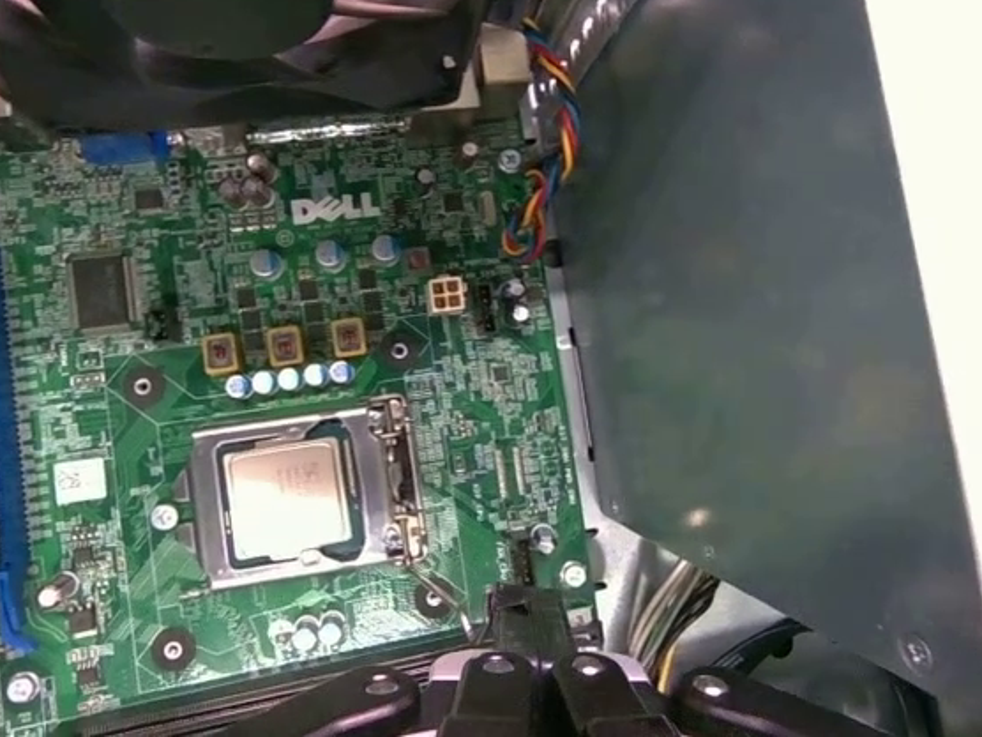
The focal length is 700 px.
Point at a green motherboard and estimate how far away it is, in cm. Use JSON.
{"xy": [287, 382], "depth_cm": 20.2}
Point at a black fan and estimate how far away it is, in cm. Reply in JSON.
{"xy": [110, 7], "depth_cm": 11.2}
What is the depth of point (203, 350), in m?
0.199
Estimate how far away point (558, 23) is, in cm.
19.9
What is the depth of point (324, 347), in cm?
21.1
